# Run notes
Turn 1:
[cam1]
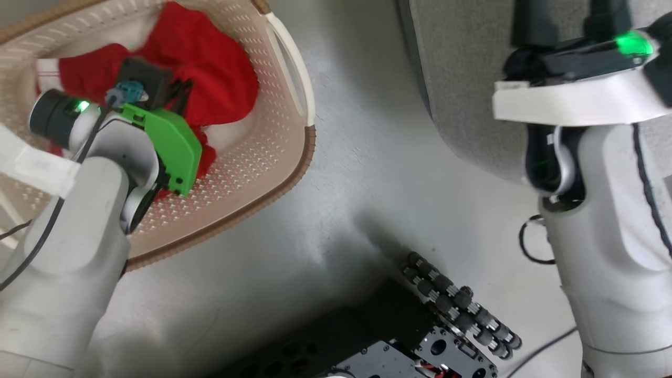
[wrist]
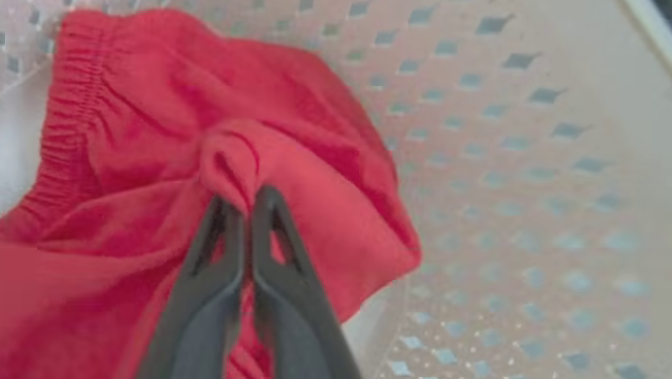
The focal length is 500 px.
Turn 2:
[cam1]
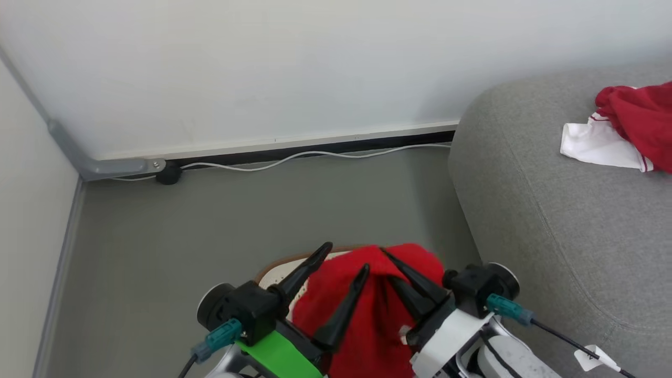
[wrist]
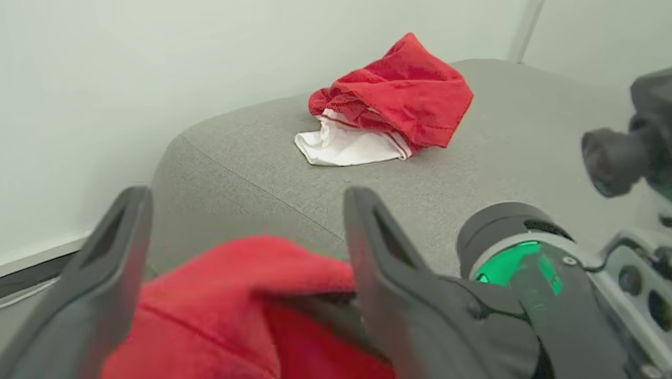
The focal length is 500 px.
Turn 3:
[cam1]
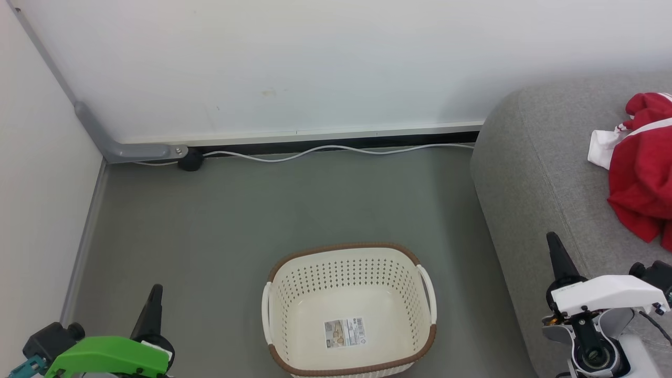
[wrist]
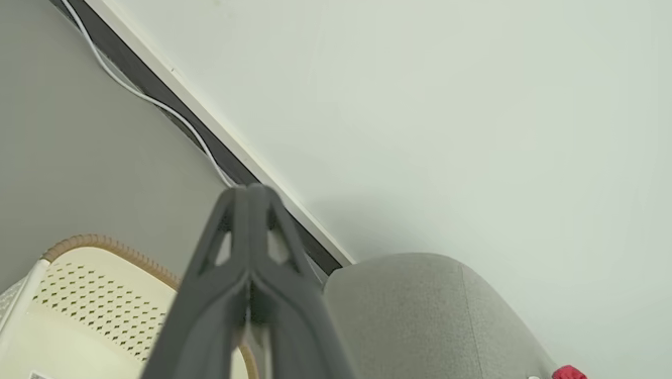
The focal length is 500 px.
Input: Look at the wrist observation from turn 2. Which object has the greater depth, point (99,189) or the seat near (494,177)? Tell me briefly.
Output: Point (99,189) is the farther one.
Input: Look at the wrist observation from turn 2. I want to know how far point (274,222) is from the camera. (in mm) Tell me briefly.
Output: I'd say 499 mm.
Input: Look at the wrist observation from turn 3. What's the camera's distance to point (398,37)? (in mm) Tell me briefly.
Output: Its depth is about 616 mm.
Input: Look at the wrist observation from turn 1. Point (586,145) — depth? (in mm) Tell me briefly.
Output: Point (586,145) sits about 142 mm away.
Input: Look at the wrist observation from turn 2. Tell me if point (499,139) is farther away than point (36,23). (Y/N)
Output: Y
